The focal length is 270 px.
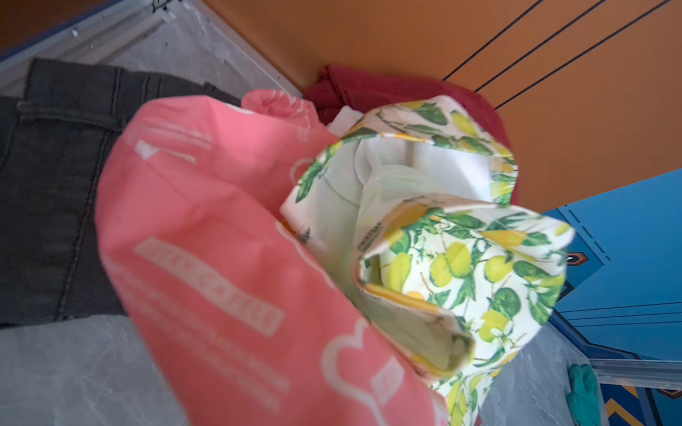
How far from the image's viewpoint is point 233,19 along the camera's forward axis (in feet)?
1.183

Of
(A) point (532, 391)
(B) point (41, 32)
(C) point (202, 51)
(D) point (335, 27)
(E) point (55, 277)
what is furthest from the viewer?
(A) point (532, 391)

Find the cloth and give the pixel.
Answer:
(237, 289)

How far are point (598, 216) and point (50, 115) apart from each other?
2.152 feet

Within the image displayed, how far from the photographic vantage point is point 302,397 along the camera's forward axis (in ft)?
0.230

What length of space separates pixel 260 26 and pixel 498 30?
292mm

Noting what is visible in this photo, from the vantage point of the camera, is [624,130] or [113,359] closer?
[113,359]

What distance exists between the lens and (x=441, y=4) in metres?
0.300

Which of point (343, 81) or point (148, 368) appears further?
point (343, 81)

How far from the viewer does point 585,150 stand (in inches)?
14.88

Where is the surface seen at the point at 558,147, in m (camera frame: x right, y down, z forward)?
(0.291, -0.083, 0.383)

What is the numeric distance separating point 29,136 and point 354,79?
1.033ft

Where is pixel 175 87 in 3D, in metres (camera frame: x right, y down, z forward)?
(-0.133, -0.093, 0.207)

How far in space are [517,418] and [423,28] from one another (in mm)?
556

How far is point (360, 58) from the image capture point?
36.2 cm

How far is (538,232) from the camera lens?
153mm

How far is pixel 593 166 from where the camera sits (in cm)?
39.1

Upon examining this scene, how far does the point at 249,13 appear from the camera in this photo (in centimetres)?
35.2
